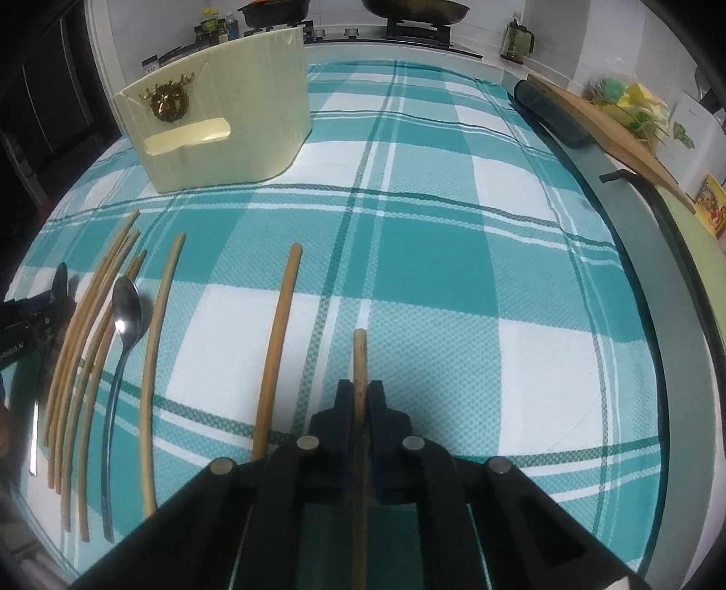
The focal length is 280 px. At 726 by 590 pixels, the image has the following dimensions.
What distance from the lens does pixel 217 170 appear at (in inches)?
7.56

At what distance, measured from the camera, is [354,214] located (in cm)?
18.3

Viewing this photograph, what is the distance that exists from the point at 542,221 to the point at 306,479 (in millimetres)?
237

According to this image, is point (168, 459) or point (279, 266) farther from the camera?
point (279, 266)

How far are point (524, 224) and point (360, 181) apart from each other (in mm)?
134

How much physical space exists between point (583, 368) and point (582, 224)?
151 millimetres

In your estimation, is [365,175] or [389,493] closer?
[389,493]

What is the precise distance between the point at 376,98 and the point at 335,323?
13.68 inches

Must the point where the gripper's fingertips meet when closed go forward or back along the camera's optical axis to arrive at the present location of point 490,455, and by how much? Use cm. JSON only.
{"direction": "back", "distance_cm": 2.0}

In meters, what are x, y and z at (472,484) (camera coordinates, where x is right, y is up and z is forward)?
(0.029, -0.044, 0.058)

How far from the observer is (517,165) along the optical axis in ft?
0.736

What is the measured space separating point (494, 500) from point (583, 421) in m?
0.116

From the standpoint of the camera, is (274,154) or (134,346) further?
(274,154)

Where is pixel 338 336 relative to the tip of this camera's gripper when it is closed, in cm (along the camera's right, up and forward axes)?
(-1.1, 2.5, 1.1)

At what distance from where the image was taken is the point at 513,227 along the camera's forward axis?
0.179 m

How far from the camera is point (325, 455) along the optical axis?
0.068m

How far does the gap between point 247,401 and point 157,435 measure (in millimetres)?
61

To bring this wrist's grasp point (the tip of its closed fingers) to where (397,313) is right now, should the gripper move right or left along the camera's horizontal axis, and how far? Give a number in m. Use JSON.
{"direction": "right", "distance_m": 0.019}

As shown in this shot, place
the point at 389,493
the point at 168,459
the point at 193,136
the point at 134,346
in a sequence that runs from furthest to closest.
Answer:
the point at 193,136
the point at 134,346
the point at 168,459
the point at 389,493

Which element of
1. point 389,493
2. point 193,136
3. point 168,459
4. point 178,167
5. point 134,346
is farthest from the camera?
point 178,167

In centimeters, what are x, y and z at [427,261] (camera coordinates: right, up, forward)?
(4.2, 3.2, 16.3)

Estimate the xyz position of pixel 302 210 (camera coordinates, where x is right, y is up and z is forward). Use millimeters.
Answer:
(-39, 74, 186)

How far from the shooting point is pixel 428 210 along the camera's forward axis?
185mm

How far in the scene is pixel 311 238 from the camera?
17.2cm

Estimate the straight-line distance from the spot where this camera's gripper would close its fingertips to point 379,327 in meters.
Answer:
0.034

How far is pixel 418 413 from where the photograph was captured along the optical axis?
0.121 m

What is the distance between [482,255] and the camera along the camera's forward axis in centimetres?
16.6
